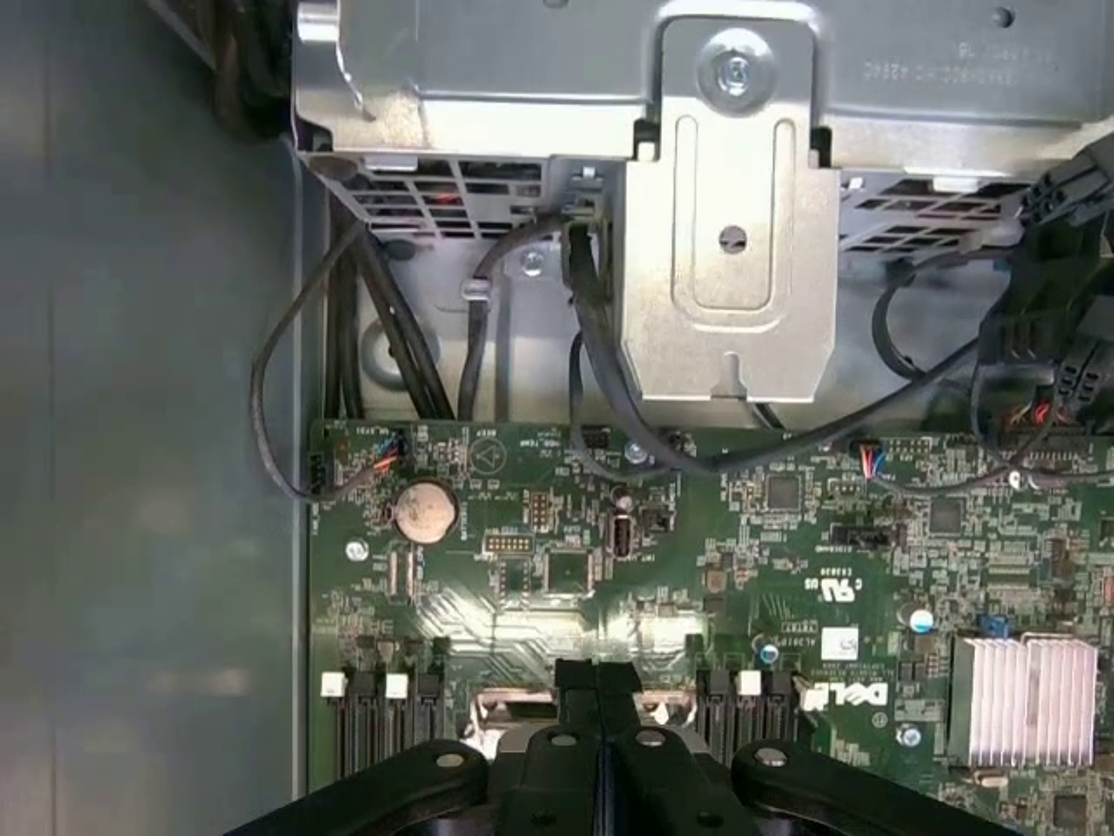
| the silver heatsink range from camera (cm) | 23.6 |
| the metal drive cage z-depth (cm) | 15.3 |
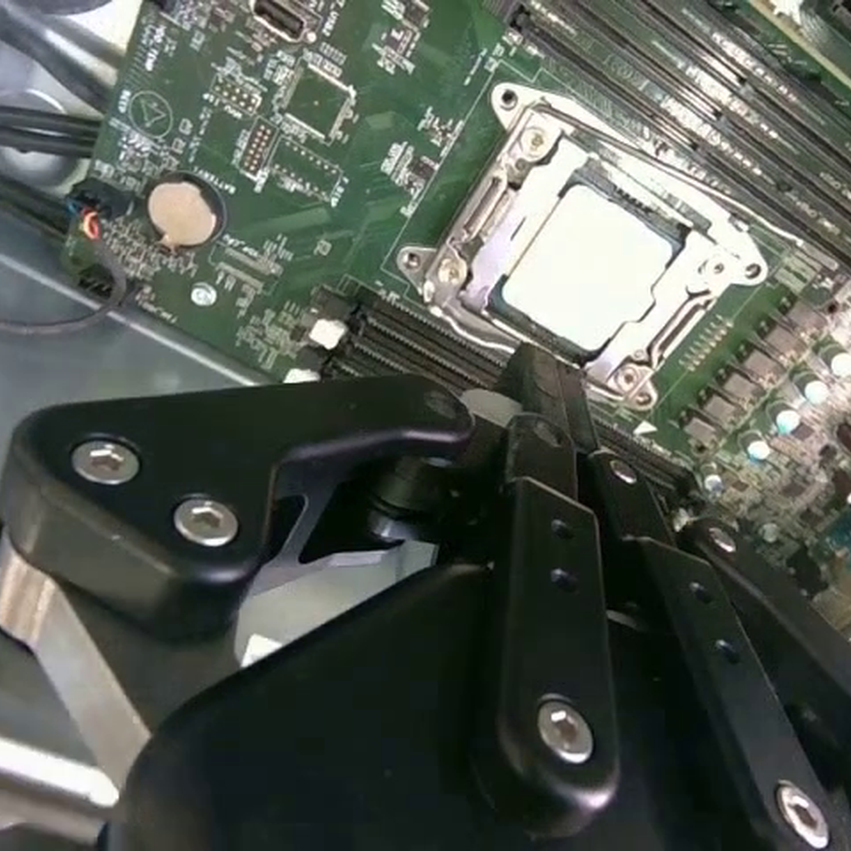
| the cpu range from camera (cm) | 21.9 |
